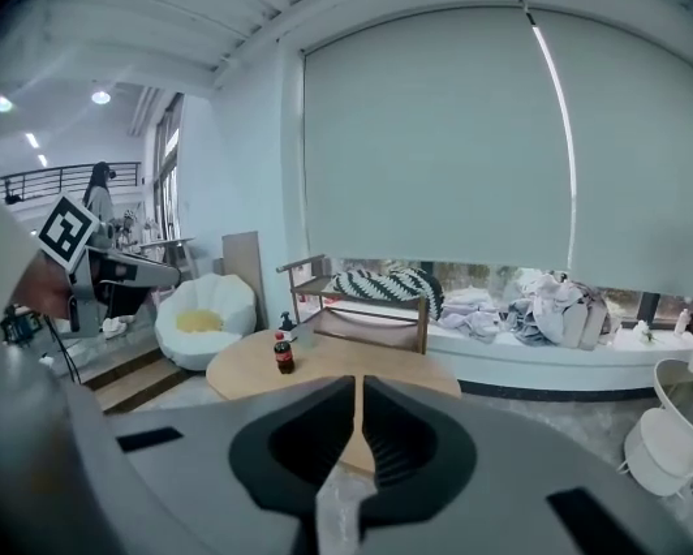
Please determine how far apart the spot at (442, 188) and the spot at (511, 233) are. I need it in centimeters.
Approx. 45.2 centimeters.
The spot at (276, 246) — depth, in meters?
Approx. 1.446 meters.
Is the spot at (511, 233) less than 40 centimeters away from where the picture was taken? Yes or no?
No.
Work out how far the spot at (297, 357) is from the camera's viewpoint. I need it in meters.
Approx. 0.787 meters.
